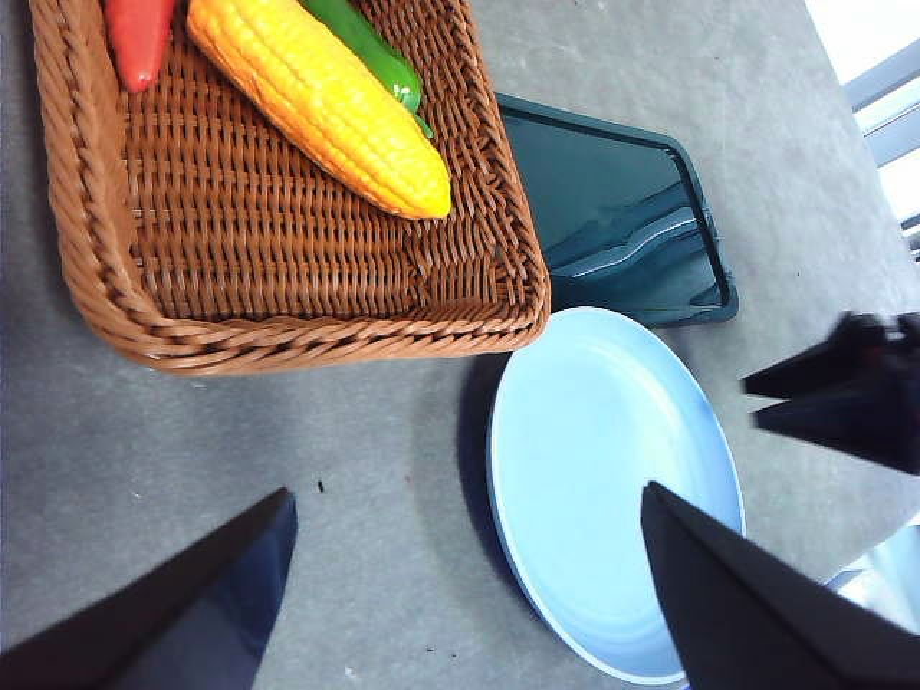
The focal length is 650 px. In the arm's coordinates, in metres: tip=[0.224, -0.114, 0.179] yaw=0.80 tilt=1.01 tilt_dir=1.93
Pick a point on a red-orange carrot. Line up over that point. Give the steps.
Red-orange carrot: at (140, 35)
Spot straight below the gripper: (224, 609)
Offset right in the image ≈ -0.085 m
Offset up in the image ≈ 0.201 m
Image right, in the arm's axes = (cos(yaw), sin(yaw)) = (cos(0.80), sin(0.80)) = (0.697, 0.717)
Image up, in the arm's axes = (-sin(yaw), cos(yaw)) = (-0.717, 0.697)
Move = offset right × image right + offset up × image up = -0.085 × (0.697, 0.717) + 0.201 × (-0.717, 0.697) = (-0.203, 0.079) m
Target = tip + move = (0.224, -0.114) + (-0.203, 0.079) = (0.021, -0.035) m
Distance to move = √((-0.203)² + 0.079²) = 0.218 m
Lined up before the move (within 0.02 m)? 0.218 ≥ 0.02, so no
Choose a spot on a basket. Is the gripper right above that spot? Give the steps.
Basket: at (288, 328)
Spot straight below the gripper: (224, 609)
Offset right in the image ≈ -0.014 m, ignoring height (the point only appears right of the landing spot because of the viewpoint)
Offset up in the image ≈ 0.079 m
Image right, in the arm's axes = (cos(yaw), sin(yaw)) = (cos(0.80), sin(0.80)) = (0.697, 0.717)
Image up, in the arm's axes = (-sin(yaw), cos(yaw)) = (-0.717, 0.697)
Move = offset right × image right + offset up × image up = -0.014 × (0.697, 0.717) + 0.079 × (-0.717, 0.697) = (-0.066, 0.045) m
Target = tip + move = (0.224, -0.114) + (-0.066, 0.045) = (0.158, -0.069) m
Distance to move = √((-0.066)² + 0.045²) = 0.080 m
Lined up (within 0.02 m)? 0.080 ≥ 0.02, so no
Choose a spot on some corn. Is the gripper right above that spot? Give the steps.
Corn: at (318, 97)
Spot straight below the gripper: (224, 609)
Offset right in the image ≈ -0.016 m, ignoring height (the point only appears right of the landing spot because of the viewpoint)
Offset up in the image ≈ 0.195 m
Image right, in the arm's axes = (cos(yaw), sin(yaw)) = (cos(0.80), sin(0.80)) = (0.697, 0.717)
Image up, in the arm's axes = (-sin(yaw), cos(yaw)) = (-0.717, 0.697)
Move = offset right × image right + offset up × image up = -0.016 × (0.697, 0.717) + 0.195 × (-0.717, 0.697) = (-0.151, 0.124) m
Target = tip + move = (0.224, -0.114) + (-0.151, 0.124) = (0.073, 0.010) m
Distance to move = √((-0.151)² + 0.124²) = 0.195 m
Lined up (within 0.02 m)? 0.195 ≥ 0.02, so no
